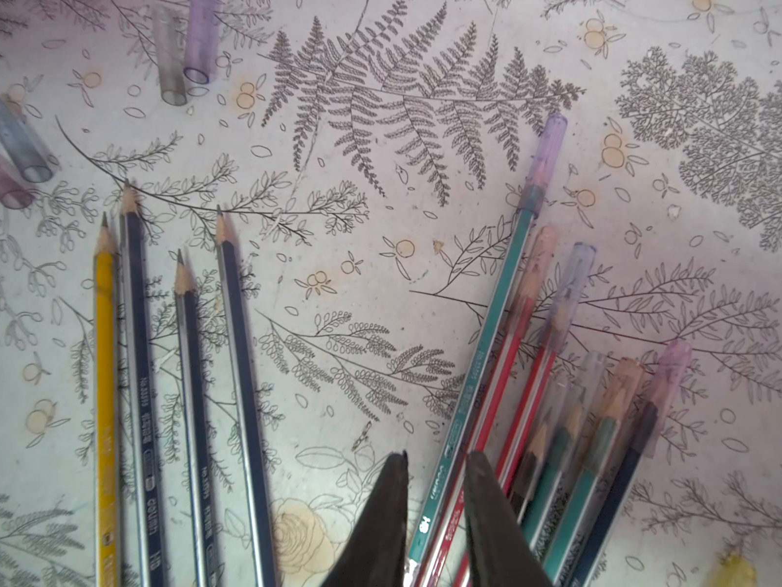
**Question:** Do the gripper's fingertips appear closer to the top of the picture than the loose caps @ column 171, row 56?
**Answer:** no

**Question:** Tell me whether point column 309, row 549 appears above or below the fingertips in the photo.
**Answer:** below

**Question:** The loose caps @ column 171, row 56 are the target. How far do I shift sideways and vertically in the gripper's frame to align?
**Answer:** left by 13.4 centimetres, up by 11.1 centimetres

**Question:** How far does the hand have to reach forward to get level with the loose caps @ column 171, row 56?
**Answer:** approx. 13.3 centimetres

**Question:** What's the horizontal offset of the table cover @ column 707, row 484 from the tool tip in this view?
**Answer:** right by 11.5 centimetres

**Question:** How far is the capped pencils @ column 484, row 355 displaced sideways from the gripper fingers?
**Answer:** right by 2.0 centimetres

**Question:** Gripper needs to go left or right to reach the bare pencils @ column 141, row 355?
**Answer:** left

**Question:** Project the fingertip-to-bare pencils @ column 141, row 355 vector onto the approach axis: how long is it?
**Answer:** approx. 5.1 centimetres

